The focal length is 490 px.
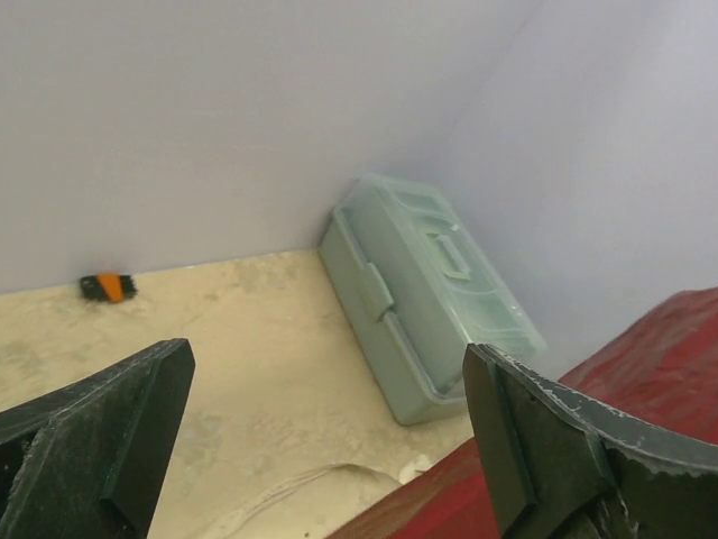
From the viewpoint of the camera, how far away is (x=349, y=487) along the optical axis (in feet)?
2.218

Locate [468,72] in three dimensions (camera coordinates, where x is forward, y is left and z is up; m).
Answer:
(0.867, -0.195, 0.352)

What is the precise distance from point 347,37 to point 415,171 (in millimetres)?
411

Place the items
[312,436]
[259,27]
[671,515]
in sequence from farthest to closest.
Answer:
[312,436], [259,27], [671,515]

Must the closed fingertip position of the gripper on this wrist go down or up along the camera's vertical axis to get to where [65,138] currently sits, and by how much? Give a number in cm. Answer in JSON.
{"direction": "up", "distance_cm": 16.7}

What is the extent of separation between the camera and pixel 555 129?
32.86 inches

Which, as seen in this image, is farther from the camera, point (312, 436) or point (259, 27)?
point (312, 436)

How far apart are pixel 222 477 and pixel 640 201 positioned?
0.729 metres

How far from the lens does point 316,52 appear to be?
632 mm

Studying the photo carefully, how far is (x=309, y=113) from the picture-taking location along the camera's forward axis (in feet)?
2.321

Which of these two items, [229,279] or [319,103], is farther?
[229,279]

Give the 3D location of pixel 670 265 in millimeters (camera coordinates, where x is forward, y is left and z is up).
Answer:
(743, -476, 6)

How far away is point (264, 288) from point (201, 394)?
0.813 ft

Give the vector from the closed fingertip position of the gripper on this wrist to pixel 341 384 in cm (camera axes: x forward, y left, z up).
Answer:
(64.8, 1.9, -16.4)

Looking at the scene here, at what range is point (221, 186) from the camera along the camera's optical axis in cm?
71.4

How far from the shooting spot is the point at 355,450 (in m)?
0.723

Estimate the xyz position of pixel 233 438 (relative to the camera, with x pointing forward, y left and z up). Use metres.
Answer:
(0.641, 0.168, -0.226)

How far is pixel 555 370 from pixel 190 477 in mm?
649

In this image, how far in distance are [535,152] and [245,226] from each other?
52.6 cm

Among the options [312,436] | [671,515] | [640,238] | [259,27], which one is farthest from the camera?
[640,238]

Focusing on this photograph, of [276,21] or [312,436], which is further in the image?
[312,436]

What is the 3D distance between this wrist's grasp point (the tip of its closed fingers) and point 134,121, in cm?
51.3

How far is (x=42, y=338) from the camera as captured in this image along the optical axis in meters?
0.603

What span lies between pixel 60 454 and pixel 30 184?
1.864ft

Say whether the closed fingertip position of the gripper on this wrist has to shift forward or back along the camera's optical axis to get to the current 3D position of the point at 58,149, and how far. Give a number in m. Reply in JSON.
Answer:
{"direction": "forward", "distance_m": 0.375}

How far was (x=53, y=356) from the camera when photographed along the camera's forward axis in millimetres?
596

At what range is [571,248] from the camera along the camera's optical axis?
84.2 cm
